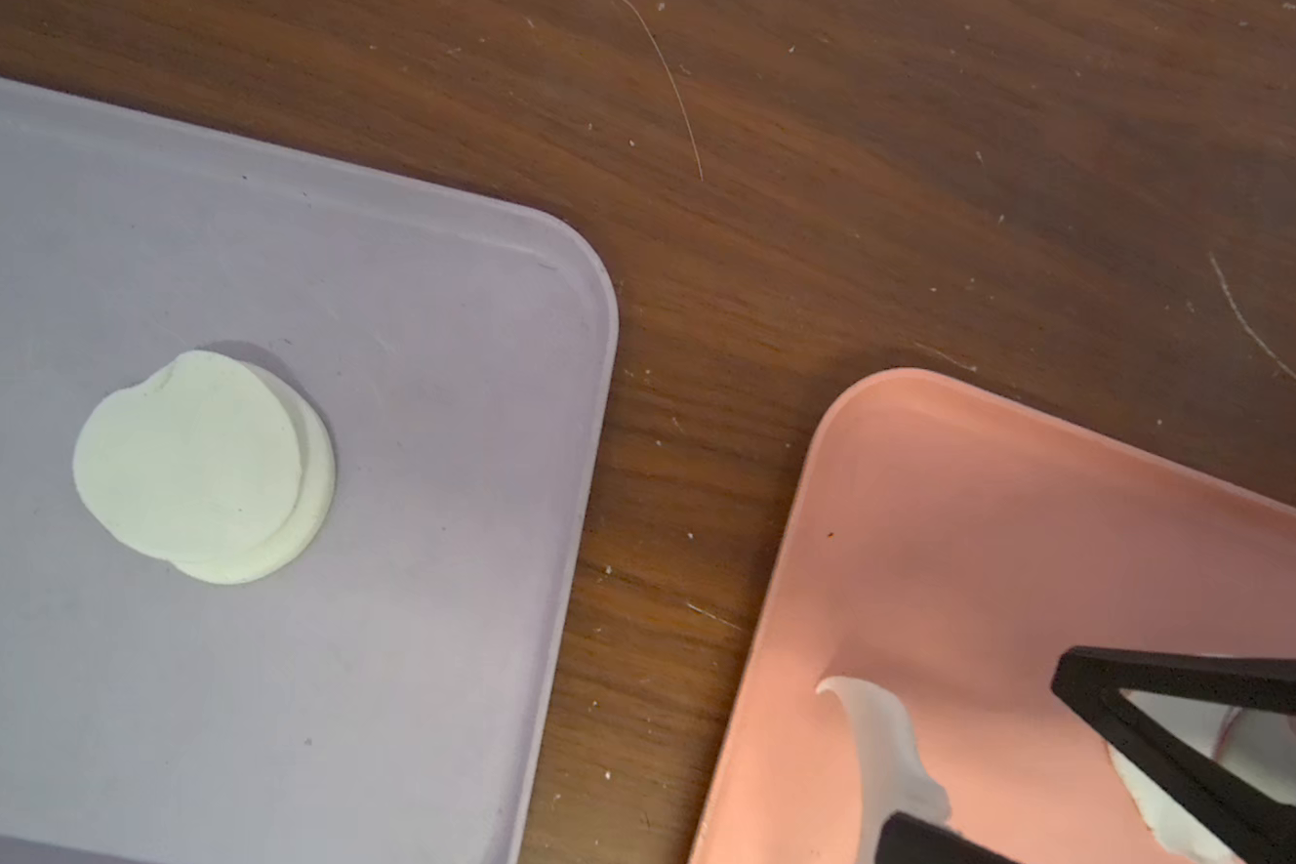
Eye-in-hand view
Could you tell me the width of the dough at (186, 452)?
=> 6.6 cm
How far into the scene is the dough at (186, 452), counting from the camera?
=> 20.4 cm
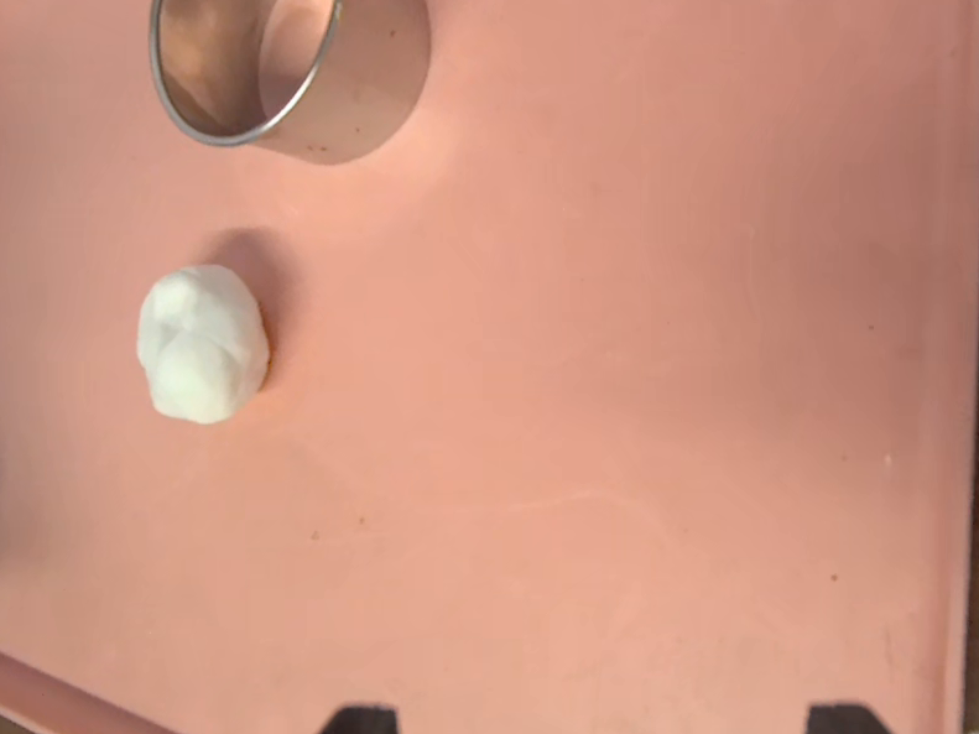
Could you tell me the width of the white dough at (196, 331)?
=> 3.7 cm
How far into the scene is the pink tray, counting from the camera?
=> 20.4 cm
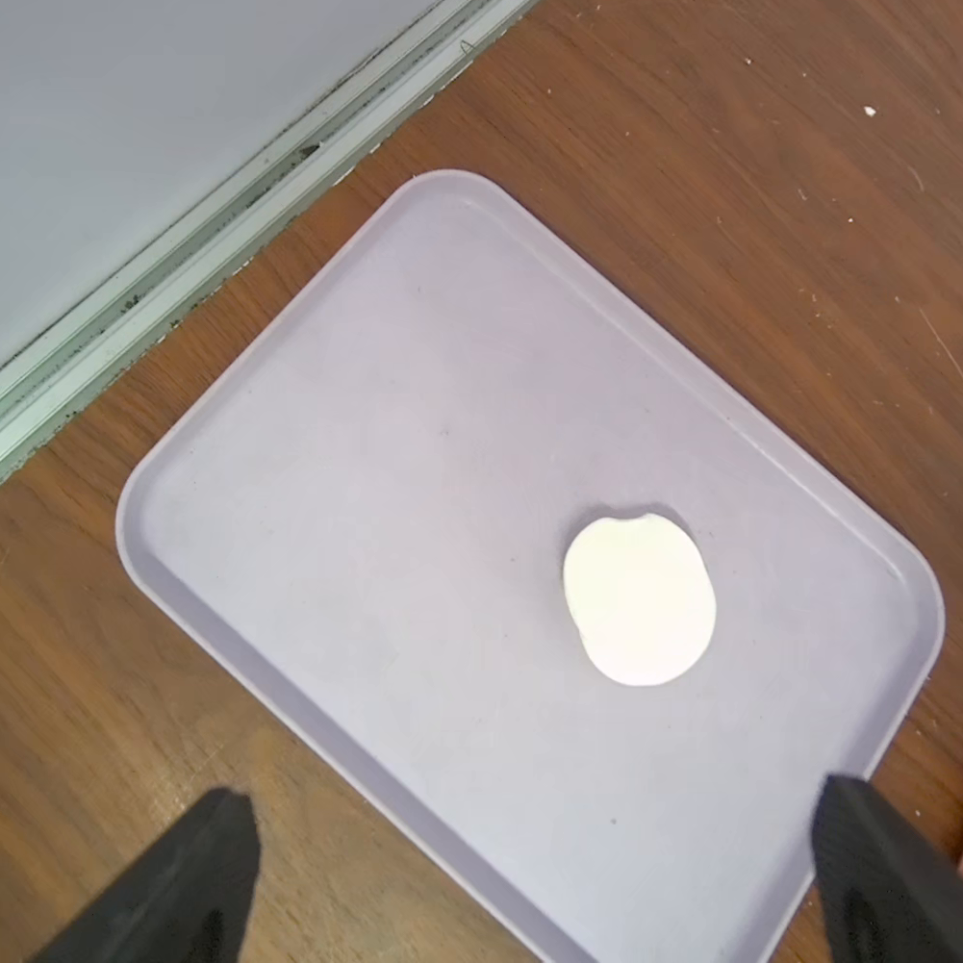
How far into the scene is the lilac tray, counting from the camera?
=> 30.0 cm
